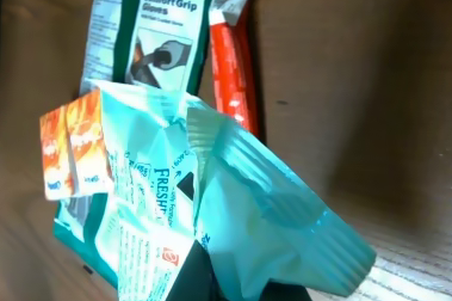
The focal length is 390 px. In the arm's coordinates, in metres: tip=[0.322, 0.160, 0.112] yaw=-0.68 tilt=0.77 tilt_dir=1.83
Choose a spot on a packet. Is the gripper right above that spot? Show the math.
Packet: pixel (223, 197)
Spot straight below the gripper: (385, 193)
Error right in the image ≈ 0.005 m, ignoring height (the point only appears left of the landing spot because of the viewpoint)
Error up in the image ≈ 0.018 m
Image right, in the arm's axes = (cos(yaw), sin(yaw)) = (cos(-0.68), sin(-0.68)) = (0.778, -0.629)
Image up, in the arm's axes = (-sin(yaw), cos(yaw)) = (0.629, 0.778)
Move = error right · image right + error up · image up = 0.005 · (0.778, -0.629) + 0.018 · (0.629, 0.778) = (0.015, 0.011) m
Target = tip + move = (0.322, 0.160) + (0.015, 0.011) = (0.337, 0.171) m
Distance to move = √(0.015² + 0.011²) = 0.019 m
Lined up (within 0.02 m)? 0.019 < 0.02, so yes
